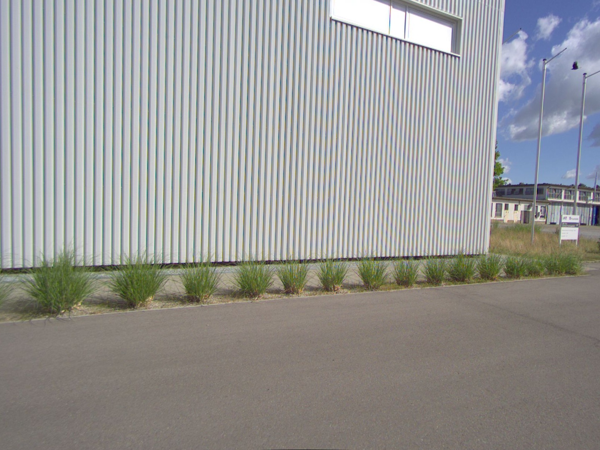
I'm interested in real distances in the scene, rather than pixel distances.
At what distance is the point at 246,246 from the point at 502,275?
5.72m

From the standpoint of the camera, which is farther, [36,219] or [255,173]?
[255,173]

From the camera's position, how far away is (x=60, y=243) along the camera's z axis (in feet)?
21.8

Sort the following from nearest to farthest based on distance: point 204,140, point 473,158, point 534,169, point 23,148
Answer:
point 23,148, point 204,140, point 473,158, point 534,169

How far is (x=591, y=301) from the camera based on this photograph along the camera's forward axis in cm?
619

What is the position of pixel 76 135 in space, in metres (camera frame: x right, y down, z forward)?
(-3.96, -1.51, 6.63)

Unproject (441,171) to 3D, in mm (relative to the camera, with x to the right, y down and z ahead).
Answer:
(4038, -1455, 10464)

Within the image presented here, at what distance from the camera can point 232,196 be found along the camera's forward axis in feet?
26.0

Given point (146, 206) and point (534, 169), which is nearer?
point (146, 206)

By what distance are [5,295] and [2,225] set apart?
1.87 meters

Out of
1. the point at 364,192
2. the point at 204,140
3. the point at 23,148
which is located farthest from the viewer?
the point at 364,192

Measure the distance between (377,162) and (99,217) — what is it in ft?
20.9

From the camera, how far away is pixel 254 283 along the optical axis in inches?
223

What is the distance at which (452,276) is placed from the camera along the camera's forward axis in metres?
7.67

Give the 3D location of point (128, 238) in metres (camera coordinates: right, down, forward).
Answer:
(-3.24, 0.24, 7.07)

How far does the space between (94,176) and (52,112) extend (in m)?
1.18

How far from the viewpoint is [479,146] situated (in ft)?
36.2

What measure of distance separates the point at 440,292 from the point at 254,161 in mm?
4552

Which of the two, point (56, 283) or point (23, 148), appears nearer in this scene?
point (56, 283)

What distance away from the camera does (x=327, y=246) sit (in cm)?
897

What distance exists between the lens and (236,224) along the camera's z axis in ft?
26.2

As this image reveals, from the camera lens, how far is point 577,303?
605 cm

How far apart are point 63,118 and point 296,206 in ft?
15.5
